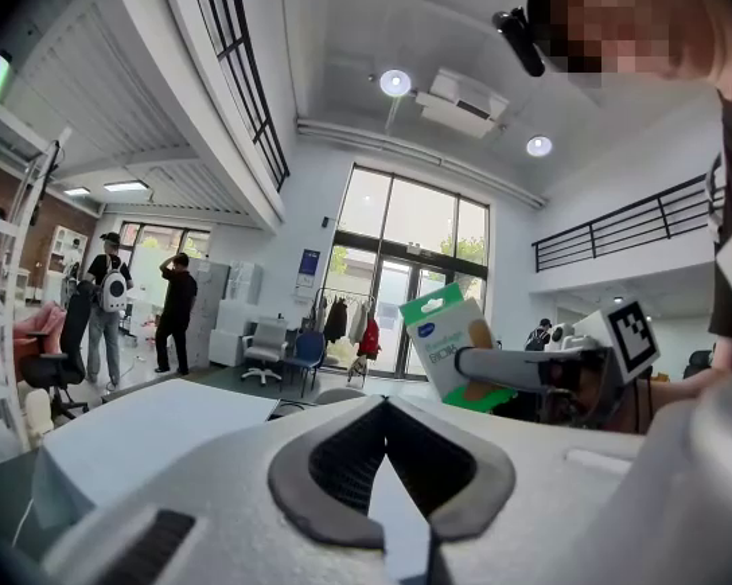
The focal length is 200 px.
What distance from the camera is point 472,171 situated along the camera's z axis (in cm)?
393.2

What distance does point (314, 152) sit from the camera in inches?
155.00

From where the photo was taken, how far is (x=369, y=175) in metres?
4.280

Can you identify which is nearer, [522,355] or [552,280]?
[522,355]

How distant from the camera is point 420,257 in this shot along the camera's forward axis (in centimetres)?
417.9

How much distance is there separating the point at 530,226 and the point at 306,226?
557.2 cm

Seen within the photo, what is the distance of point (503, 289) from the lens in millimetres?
3997

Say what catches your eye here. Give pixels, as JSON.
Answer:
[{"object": "hall", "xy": [175, 308]}]

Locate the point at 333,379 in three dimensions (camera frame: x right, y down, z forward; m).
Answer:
(-0.575, 1.480, 3.274)

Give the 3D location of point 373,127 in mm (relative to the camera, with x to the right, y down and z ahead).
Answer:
(98, -3713, 3849)

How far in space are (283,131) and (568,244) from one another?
21.072 ft

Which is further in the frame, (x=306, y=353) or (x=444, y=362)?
(x=306, y=353)

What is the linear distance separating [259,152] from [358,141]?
6.994ft

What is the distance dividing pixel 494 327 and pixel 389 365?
2422 millimetres

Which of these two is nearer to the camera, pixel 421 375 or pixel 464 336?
pixel 464 336

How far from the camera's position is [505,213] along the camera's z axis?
4.265 meters

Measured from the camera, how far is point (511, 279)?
159.74 inches

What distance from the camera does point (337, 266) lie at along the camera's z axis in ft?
12.841
